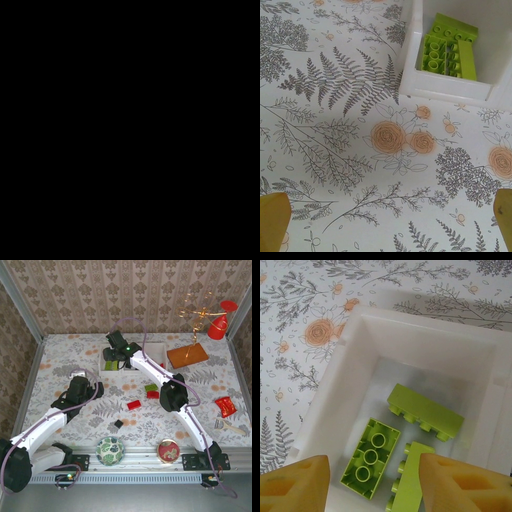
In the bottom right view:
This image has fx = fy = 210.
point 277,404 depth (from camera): 0.241 m
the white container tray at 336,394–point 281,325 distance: 0.183 m
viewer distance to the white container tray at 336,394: 0.158 m
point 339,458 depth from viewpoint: 0.206 m
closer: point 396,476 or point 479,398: point 479,398
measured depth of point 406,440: 0.202 m
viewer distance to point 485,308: 0.233 m
